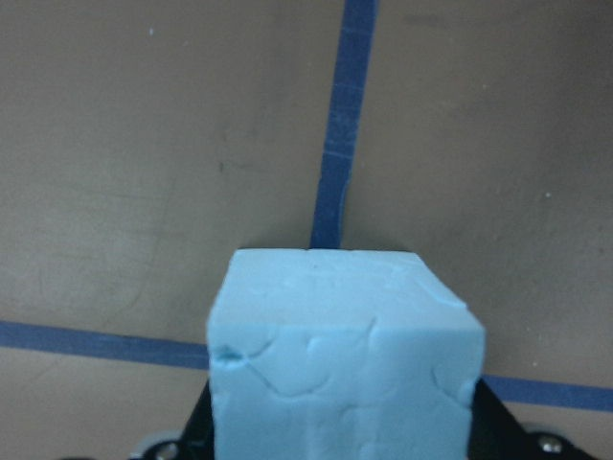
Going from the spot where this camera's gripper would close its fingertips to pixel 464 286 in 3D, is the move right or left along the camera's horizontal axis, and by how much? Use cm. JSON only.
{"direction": "right", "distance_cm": 4.4}

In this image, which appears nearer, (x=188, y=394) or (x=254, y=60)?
(x=254, y=60)

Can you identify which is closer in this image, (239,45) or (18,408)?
(239,45)

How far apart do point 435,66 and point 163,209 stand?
0.327ft

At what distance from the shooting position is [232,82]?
0.14m

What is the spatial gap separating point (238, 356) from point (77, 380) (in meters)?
0.10

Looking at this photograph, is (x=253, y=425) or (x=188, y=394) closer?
(x=253, y=425)

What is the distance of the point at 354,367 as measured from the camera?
93 mm

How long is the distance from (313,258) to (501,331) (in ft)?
0.26

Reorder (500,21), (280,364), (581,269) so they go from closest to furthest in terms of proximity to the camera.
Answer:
(280,364) → (500,21) → (581,269)

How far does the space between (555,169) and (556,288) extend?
43mm

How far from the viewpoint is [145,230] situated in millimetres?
151

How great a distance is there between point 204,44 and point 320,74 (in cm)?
3.7

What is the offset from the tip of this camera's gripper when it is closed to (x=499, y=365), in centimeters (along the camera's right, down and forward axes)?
(6.0, -0.7, 0.7)

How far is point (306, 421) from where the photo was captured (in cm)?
9.6

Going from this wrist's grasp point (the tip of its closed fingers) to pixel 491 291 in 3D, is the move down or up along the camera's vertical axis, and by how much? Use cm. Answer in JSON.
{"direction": "up", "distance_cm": 3.6}

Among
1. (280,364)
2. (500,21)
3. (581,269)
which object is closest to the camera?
(280,364)

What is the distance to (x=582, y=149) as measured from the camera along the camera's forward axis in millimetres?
148

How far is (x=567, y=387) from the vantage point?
0.557ft

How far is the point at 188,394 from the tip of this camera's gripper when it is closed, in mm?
57

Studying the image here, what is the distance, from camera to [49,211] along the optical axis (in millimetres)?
149

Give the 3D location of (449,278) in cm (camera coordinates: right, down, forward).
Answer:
(5.0, 1.7, 15.8)

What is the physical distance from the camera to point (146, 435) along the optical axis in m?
0.17

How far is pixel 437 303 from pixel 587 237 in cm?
8.2

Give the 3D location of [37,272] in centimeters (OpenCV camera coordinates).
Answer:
(-9.4, 1.5, 15.4)

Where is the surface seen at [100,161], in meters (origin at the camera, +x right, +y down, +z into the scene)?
(-0.068, -0.022, 0.145)

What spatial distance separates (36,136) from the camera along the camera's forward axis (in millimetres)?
143
